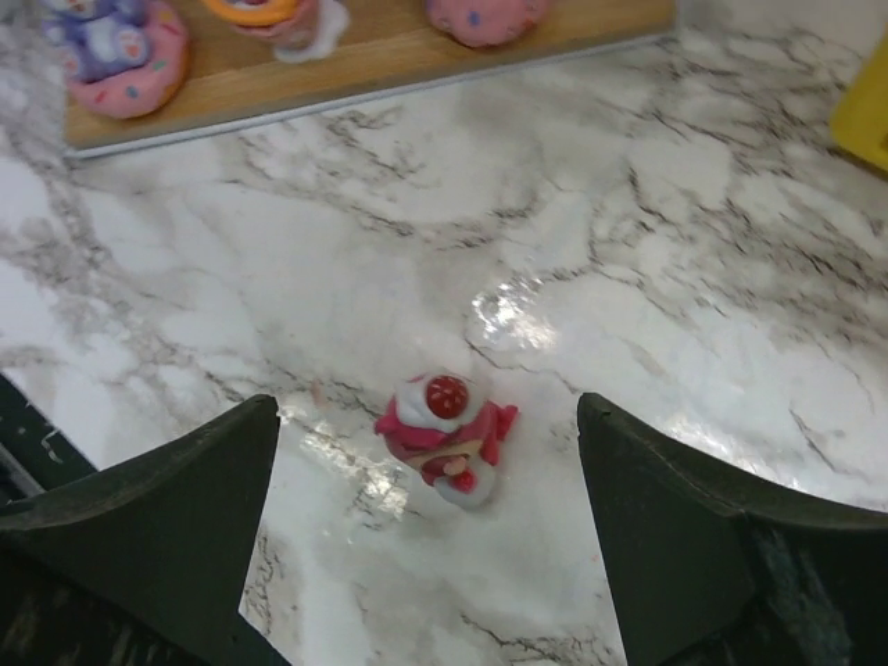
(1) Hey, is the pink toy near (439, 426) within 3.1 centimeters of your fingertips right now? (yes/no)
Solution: Yes
